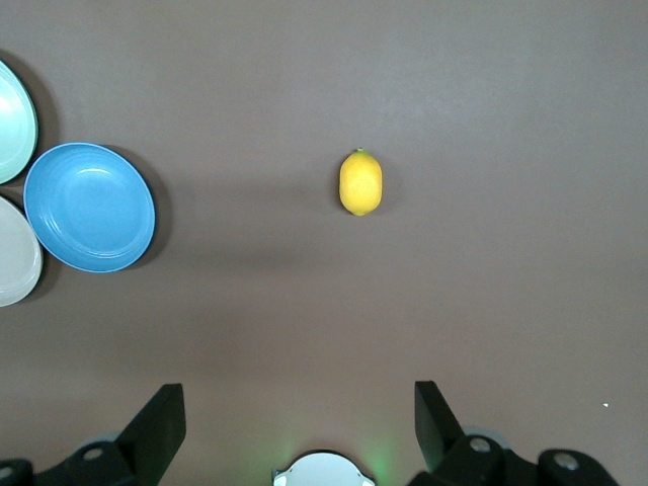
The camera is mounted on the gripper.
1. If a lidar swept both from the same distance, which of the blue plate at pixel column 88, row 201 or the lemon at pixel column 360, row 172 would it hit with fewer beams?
the lemon
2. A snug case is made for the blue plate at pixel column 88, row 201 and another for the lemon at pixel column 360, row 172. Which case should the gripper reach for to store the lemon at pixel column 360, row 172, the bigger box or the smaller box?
the smaller box
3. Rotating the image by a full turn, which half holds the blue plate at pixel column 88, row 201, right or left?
left
